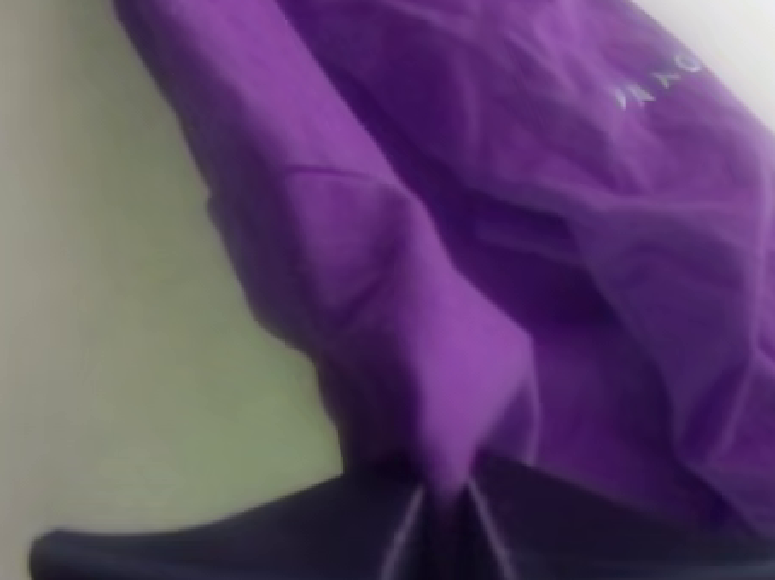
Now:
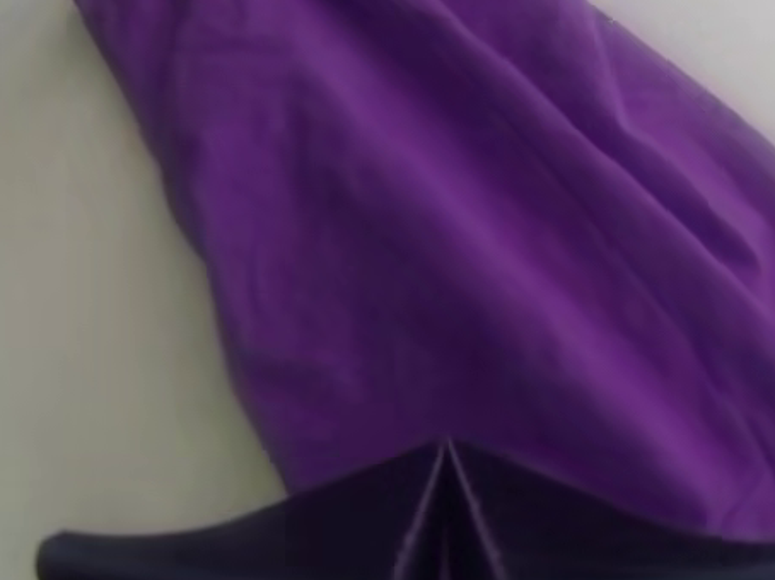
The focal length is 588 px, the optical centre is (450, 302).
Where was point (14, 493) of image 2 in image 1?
out of view
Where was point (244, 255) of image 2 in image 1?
out of view
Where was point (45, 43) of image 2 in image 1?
out of view
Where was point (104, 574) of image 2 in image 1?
on the gripper
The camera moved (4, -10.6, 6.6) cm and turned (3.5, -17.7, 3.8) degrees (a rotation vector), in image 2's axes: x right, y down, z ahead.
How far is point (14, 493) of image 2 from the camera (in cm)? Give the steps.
Match in image 1: out of view, so can't triangulate
Estimated depth: about 19.4 cm
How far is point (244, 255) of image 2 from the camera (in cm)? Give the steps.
Match in image 1: out of view, so can't triangulate
Estimated depth: about 15.7 cm
